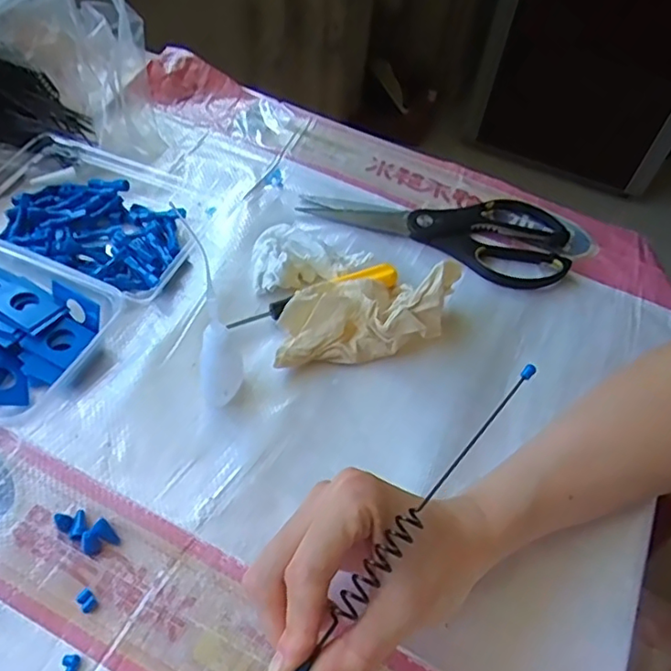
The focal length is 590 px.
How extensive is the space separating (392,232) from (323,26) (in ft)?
3.694

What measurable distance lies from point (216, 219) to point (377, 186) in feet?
0.488

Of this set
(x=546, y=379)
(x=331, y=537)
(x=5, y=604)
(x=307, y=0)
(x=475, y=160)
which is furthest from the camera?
(x=475, y=160)

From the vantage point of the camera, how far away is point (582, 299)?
1.546 ft

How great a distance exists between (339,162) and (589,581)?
395 millimetres

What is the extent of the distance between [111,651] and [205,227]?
0.313 meters

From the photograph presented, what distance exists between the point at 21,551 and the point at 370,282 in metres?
0.274

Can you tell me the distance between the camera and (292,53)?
57.16 inches

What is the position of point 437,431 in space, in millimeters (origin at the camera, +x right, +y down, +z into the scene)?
(67, 63, 392)

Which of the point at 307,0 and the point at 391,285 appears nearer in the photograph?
the point at 391,285

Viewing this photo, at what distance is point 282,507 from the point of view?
35.2cm

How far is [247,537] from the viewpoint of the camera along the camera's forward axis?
0.339 meters

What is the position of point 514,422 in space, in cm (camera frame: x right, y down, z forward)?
(12.3, 6.0, 40.8)

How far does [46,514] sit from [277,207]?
0.289 meters

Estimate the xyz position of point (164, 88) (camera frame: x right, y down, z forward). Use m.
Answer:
(-0.169, -0.243, 0.585)

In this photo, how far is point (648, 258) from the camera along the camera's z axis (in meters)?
0.515

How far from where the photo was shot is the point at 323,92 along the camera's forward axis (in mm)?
1532

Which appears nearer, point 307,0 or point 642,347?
point 642,347

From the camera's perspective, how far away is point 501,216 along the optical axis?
52.1 centimetres

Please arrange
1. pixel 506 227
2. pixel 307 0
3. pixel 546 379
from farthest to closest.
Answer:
pixel 307 0 → pixel 506 227 → pixel 546 379

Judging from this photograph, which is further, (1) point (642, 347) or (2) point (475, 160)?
(2) point (475, 160)

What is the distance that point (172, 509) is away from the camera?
0.344 meters

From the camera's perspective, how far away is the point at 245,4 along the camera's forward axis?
1369mm
